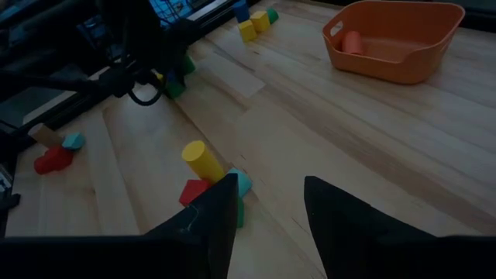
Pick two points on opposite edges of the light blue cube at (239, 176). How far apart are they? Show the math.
Real size ≈ 3.2 cm
Edges: (235, 168), (246, 192)
Size in pixels = √((246 − 235)² + (192 − 168)²) = 26 px
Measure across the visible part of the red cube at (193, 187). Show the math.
Real size ≈ 3.4 cm
Edges: (179, 200), (202, 180)
Size in pixels = √((202 − 179)² + (200 − 180)²) = 30 px
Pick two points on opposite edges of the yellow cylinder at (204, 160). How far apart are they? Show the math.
Real size ≈ 2.7 cm
Edges: (193, 170), (212, 155)
Size in pixels = √((212 − 193)² + (170 − 155)²) = 24 px
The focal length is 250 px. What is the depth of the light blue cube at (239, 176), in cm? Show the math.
Depth = focal length × real size ÷ size in pixels = 250 × 3.2 ÷ 26 = 30.8 cm
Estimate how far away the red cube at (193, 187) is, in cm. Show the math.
Depth = focal length × real size ÷ size in pixels = 250 × 3.4 ÷ 30 = 28.3 cm
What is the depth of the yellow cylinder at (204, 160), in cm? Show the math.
Depth = focal length × real size ÷ size in pixels = 250 × 2.7 ÷ 24 = 28.1 cm
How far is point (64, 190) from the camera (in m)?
0.417
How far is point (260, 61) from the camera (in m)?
0.481
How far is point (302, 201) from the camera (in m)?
0.273
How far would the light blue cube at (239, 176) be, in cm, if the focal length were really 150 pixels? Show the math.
Depth = focal length × real size ÷ size in pixels = 150 × 3.2 ÷ 26 = 18.5 cm
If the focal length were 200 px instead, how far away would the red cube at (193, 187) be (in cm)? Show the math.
Depth = focal length × real size ÷ size in pixels = 200 × 3.4 ÷ 30 = 22.7 cm
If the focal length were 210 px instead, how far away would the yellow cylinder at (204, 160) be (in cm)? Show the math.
Depth = focal length × real size ÷ size in pixels = 210 × 2.7 ÷ 24 = 23.6 cm
